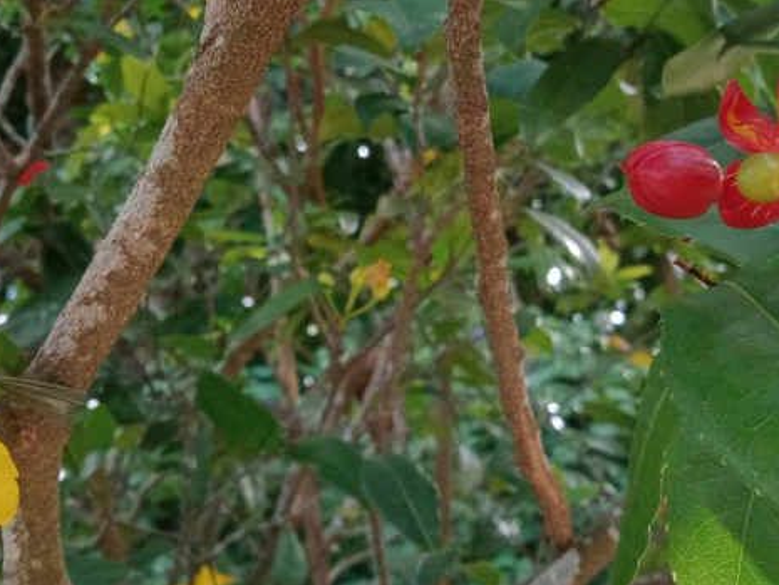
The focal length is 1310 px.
The red fruit at <674, 178> measures 1.2 centimetres across.
The red fruit at <674, 178> is at a depth of 20.9 centimetres.
